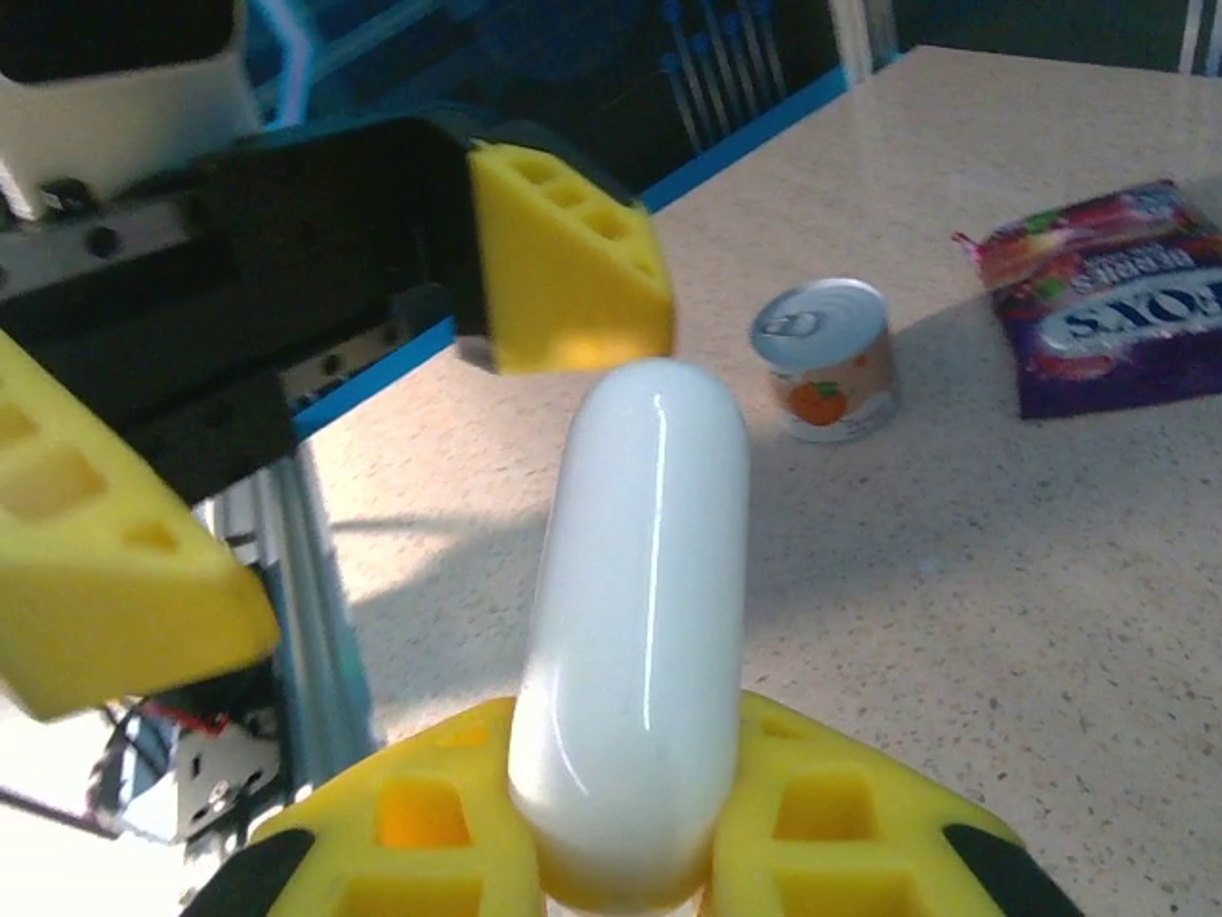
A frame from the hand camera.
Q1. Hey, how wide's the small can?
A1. around 2.6 inches

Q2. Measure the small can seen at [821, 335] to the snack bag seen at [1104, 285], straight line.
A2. around 5.7 inches

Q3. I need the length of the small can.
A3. around 3.7 inches

